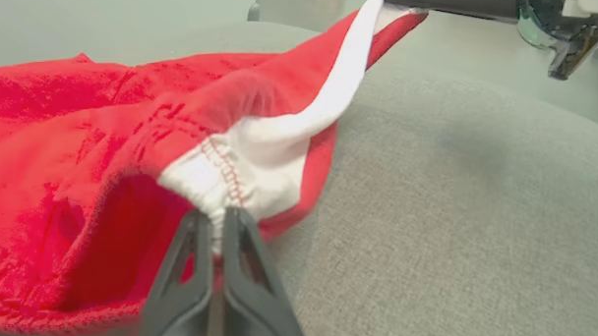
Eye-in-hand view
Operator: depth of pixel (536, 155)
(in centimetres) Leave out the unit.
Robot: 40.2
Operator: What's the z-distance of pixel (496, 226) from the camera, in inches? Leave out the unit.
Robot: 11.5
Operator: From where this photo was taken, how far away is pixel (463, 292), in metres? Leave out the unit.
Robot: 0.232
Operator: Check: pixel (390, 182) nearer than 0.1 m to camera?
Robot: No
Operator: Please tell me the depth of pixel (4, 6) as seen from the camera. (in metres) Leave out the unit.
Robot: 0.604
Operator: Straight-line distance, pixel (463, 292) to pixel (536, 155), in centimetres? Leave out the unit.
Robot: 20.8
